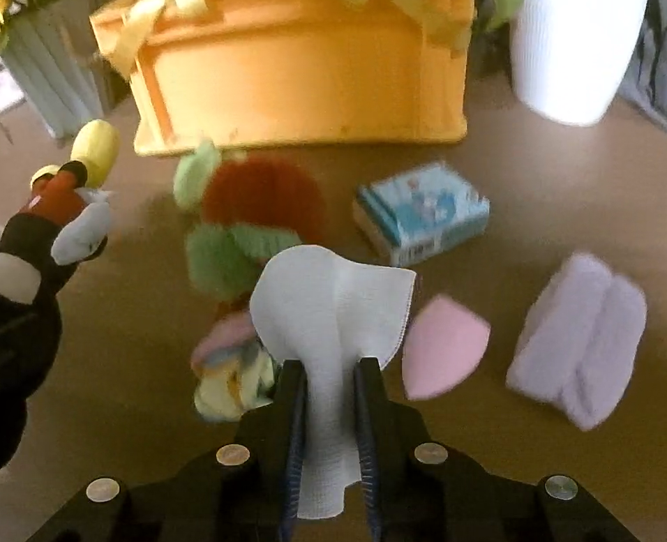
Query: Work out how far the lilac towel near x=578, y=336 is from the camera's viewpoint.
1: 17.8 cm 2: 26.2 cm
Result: 1: 17.8 cm
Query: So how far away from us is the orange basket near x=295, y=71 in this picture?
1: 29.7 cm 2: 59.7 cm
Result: 1: 29.7 cm
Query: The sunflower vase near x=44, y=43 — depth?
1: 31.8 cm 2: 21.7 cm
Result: 1: 31.8 cm
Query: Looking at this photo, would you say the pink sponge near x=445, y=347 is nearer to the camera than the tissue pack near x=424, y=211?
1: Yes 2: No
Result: 1: Yes
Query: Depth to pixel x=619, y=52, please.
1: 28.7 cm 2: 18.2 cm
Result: 1: 28.7 cm
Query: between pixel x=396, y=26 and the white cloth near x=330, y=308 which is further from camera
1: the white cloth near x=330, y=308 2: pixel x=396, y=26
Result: 2: pixel x=396, y=26
